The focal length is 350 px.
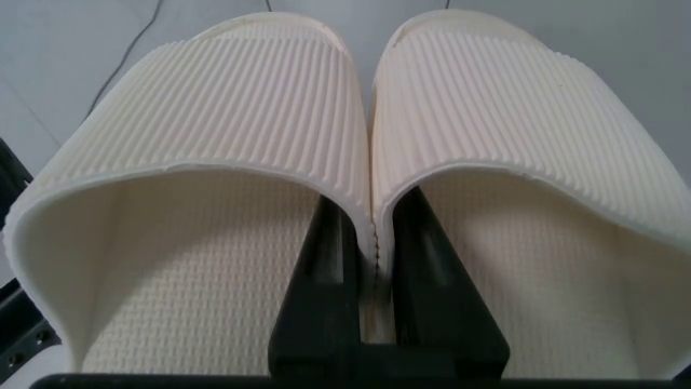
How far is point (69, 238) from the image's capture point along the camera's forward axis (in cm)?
10.6

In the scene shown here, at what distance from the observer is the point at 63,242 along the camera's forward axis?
103mm

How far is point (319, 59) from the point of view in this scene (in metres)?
0.128

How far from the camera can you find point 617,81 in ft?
0.794

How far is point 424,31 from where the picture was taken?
147mm
